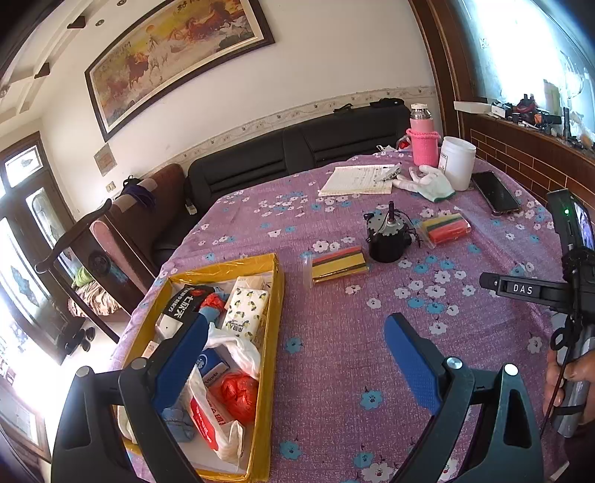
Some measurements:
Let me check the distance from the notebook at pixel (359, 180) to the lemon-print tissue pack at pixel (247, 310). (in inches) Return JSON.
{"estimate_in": 18.2}
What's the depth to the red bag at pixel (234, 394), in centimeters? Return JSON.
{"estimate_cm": 18.6}
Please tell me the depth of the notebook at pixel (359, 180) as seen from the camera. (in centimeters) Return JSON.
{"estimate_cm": 57.9}
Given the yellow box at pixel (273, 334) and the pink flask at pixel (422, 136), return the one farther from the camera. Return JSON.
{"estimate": "pink flask"}
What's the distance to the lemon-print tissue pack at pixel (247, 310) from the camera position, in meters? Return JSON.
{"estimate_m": 0.276}
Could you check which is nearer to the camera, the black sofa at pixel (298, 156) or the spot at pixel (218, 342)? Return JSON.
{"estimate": "spot at pixel (218, 342)"}
